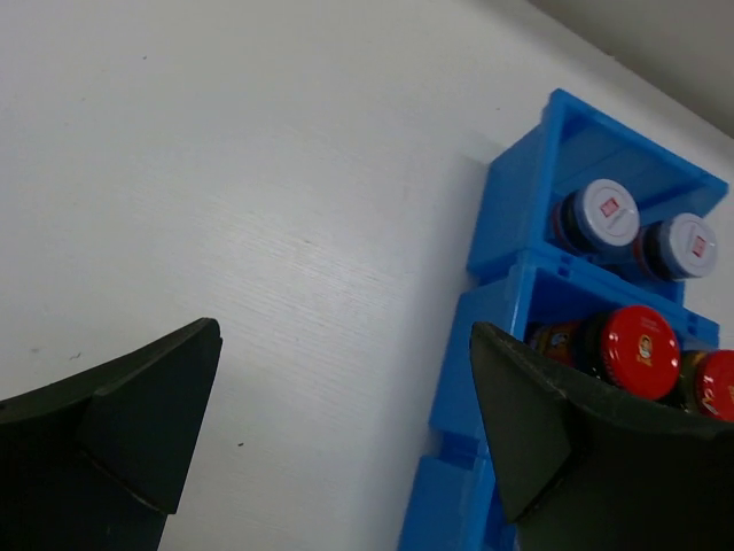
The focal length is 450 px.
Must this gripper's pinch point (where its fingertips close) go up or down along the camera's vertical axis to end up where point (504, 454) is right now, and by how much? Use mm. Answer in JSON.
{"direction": "down", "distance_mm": 27}

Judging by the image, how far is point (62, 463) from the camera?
0.244ft

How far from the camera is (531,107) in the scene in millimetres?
513

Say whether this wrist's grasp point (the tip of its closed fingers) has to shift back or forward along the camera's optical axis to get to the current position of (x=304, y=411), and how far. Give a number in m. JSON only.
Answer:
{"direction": "forward", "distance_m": 0.221}

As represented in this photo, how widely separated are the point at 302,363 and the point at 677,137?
1.871ft

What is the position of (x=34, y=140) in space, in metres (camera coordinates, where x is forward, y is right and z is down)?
(0.346, -0.251, -0.108)

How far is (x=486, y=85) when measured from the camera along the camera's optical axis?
1.635 ft

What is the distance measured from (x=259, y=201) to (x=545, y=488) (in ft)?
1.14

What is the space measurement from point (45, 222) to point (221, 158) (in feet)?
0.47

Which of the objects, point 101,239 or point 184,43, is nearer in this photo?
point 101,239

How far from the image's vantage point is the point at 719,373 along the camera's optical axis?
335 mm

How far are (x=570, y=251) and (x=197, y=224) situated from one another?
330 mm

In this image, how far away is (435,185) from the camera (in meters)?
0.45

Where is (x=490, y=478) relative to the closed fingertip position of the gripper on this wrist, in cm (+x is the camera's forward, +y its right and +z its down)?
(13.9, 9.0, 11.1)

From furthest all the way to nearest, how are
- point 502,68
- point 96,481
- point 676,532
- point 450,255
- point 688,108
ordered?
1. point 688,108
2. point 502,68
3. point 450,255
4. point 96,481
5. point 676,532

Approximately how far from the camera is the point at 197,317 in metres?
0.36

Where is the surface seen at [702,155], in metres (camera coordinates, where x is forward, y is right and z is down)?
(0.592, 0.457, -0.165)

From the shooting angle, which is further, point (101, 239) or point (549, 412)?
point (101, 239)

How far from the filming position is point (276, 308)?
0.38 m

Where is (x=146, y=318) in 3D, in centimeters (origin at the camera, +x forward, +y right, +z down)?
(34.6, -16.4, 3.0)

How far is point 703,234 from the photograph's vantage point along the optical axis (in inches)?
16.44

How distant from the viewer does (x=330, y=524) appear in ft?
1.18

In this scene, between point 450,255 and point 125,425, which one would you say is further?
point 450,255

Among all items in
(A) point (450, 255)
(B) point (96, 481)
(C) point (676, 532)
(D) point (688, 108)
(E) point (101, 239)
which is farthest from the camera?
(D) point (688, 108)

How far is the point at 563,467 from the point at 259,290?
1.055 feet

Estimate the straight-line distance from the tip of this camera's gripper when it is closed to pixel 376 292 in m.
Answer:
0.26

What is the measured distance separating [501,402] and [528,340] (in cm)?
31.5
